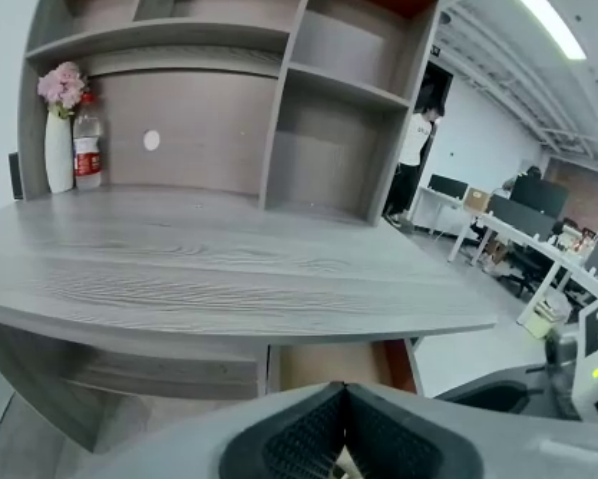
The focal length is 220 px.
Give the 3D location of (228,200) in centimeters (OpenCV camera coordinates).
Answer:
(-15.3, -8.7, 48.4)

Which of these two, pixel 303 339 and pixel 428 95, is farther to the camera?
pixel 428 95

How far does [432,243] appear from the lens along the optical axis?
294.4 cm

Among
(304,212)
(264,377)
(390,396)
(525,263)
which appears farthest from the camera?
(525,263)

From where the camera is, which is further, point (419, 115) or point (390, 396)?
point (419, 115)

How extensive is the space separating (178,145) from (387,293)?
1.855 feet

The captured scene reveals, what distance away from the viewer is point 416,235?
3.113 m

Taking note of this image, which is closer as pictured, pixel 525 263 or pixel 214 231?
pixel 214 231

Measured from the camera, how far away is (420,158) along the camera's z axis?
10.321 feet

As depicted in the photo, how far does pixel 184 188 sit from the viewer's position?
531 mm

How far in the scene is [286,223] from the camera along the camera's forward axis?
1.325 ft

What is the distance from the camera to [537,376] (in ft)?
0.234

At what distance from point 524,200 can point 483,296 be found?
44.50 inches

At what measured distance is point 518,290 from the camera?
1939 mm

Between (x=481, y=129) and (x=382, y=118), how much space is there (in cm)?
416.6

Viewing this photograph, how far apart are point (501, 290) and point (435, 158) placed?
93.23 inches

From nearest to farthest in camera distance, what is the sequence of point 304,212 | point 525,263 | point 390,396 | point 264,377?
point 390,396, point 264,377, point 304,212, point 525,263

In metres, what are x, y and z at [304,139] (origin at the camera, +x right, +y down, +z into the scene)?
(0.008, -0.243, 0.523)

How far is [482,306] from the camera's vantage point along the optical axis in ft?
0.765

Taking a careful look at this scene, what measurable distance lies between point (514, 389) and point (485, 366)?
1403mm

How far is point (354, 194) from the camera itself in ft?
1.898

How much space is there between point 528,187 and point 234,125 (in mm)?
2662

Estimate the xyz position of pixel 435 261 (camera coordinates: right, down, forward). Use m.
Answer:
(0.255, 0.035, 0.356)
